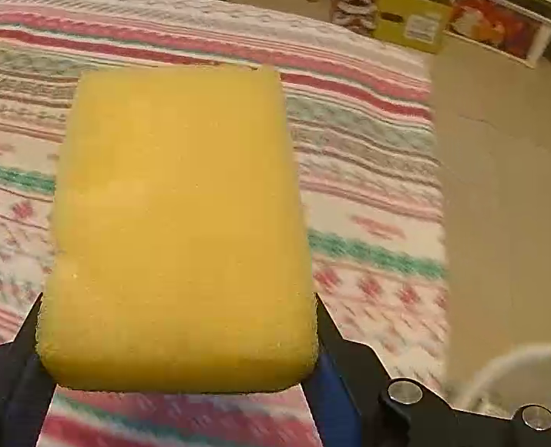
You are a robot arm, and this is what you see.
| the spot at (360, 85) camera depth | 401 mm |
| greater camera distance (the spot at (213, 382), the spot at (405, 208)) | the spot at (405, 208) |
| point-to-point distance the spot at (405, 208)–the spot at (213, 382) | 265 mm |
| the spot at (213, 411) z-depth | 224 mm |
